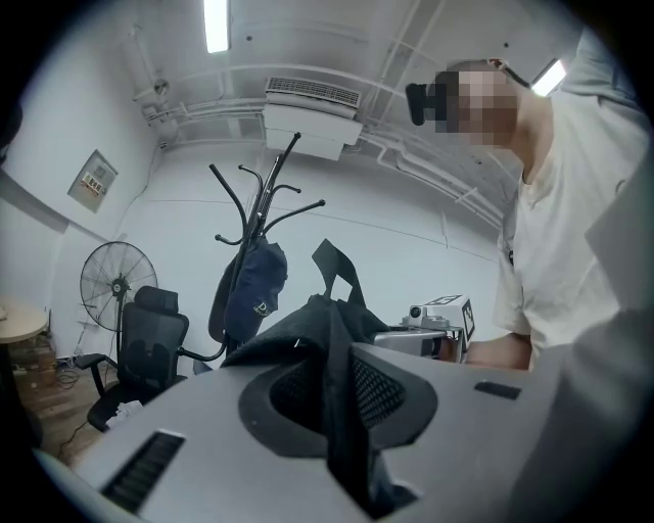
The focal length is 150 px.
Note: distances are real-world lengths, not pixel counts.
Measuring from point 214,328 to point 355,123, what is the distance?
6.048ft

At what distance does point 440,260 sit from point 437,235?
0.373 meters

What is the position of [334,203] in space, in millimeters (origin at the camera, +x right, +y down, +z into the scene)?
(63, -646, 1627)

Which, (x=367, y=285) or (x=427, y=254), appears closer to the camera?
(x=367, y=285)

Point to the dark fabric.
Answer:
(332, 398)

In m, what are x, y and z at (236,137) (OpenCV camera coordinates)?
(-1.208, -1.642, 1.508)

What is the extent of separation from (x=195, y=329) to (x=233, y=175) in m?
1.650

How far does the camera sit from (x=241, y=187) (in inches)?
57.08

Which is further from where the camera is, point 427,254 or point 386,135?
point 427,254

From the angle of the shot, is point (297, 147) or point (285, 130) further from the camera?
point (297, 147)

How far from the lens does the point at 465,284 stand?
1.772 metres

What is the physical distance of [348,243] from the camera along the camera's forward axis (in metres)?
1.537

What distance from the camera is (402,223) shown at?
175.8 centimetres

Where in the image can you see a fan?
(118, 286)

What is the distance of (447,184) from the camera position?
1.639 m

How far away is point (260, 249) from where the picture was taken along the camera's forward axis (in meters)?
0.368

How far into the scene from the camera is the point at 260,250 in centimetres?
36.6

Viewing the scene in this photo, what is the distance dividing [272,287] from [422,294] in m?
1.719

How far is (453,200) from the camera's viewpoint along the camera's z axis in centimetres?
218.8
